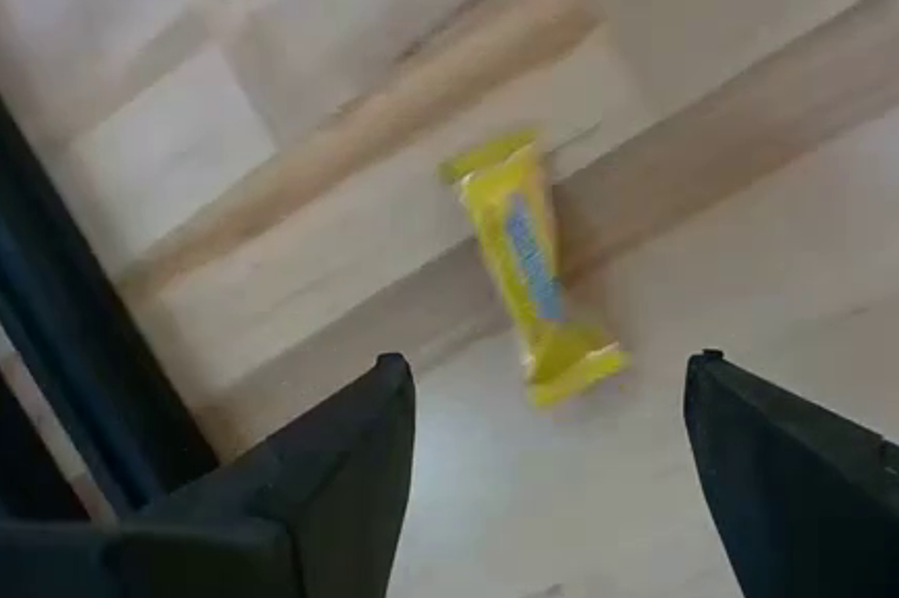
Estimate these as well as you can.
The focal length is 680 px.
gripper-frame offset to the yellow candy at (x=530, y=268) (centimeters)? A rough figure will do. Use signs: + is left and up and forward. 0, 0, 4
